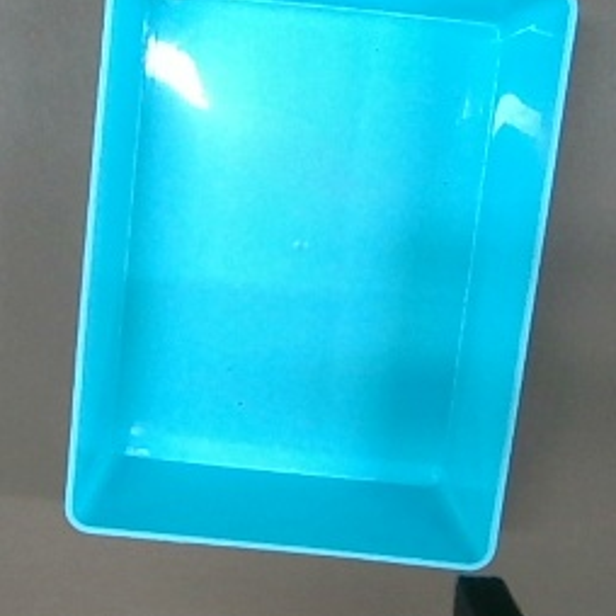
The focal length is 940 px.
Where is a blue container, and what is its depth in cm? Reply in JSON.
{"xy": [328, 132], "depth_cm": 59.1}
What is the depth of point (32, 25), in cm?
58.2
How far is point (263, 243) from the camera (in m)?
0.602
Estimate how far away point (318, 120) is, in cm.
59.0
